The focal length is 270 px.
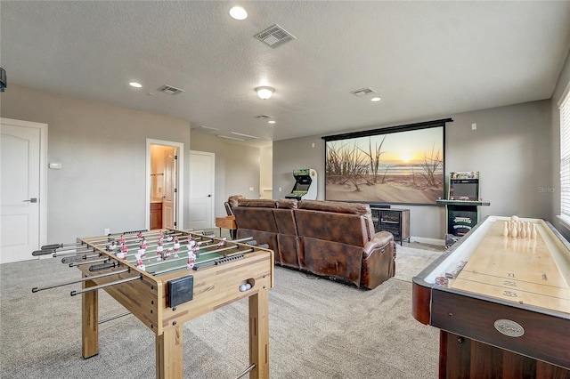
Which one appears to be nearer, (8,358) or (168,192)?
(8,358)

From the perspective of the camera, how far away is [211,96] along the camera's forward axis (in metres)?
4.27

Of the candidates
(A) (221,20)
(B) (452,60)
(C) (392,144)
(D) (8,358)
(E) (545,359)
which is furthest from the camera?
(C) (392,144)

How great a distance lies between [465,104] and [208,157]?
6.08 metres

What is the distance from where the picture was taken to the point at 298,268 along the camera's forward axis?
11.1 ft

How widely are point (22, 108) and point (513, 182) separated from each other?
25.9ft

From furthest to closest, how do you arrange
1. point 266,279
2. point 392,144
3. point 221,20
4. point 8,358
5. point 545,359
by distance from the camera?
point 392,144 > point 221,20 > point 8,358 > point 266,279 > point 545,359

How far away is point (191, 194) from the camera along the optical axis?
7.23m

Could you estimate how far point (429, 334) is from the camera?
204cm

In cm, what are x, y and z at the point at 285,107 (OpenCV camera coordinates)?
(1, -149, 480)

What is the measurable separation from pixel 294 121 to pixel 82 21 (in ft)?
13.1

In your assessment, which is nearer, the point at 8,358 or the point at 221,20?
the point at 8,358

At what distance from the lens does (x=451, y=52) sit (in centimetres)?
281

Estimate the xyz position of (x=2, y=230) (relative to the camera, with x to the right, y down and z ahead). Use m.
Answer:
(-4.04, 0.59, 3.79)

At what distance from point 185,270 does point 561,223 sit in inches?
166

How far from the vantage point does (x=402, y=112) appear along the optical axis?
198 inches

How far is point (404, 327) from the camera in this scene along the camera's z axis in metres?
2.14

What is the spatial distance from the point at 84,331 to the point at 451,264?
7.37ft

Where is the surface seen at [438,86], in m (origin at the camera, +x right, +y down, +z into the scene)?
(2.17, -1.46, 3.76)

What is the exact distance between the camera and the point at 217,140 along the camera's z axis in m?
7.80

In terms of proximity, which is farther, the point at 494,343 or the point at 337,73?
the point at 337,73

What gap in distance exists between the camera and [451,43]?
8.65ft

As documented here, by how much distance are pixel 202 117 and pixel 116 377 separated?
4874mm
